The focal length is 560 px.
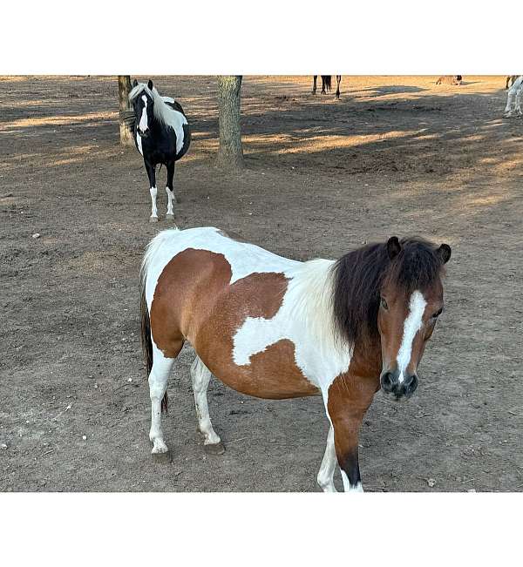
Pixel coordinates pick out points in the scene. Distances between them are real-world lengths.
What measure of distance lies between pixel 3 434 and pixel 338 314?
8.79ft

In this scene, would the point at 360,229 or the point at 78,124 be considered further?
the point at 78,124

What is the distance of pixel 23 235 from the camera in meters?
7.85

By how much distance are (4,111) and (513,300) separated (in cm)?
1599

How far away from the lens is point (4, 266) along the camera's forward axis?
683cm

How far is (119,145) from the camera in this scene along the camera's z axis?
13.2m

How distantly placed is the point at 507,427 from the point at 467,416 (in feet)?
0.91

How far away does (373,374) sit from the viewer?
111 inches

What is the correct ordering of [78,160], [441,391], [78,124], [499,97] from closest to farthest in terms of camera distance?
[441,391] → [78,160] → [78,124] → [499,97]

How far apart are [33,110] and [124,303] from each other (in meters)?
13.8

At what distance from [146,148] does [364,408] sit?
6667mm

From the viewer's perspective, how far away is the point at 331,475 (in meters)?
3.39

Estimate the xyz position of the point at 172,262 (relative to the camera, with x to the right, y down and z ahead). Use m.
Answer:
(-0.58, -0.14, 3.65)

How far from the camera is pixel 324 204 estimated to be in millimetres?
9508

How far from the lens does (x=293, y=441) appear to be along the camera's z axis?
3994mm

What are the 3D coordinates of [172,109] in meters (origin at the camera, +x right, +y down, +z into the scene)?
(-1.55, -3.02, 9.73)

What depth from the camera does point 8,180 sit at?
1045cm

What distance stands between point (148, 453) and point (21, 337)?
2166 millimetres

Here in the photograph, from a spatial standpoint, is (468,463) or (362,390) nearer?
(362,390)

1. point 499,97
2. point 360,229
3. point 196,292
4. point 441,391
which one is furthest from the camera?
point 499,97

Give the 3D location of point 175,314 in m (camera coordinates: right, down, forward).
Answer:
(-0.55, 0.20, 3.60)

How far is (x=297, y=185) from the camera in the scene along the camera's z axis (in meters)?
10.6

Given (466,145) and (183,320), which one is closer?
(183,320)
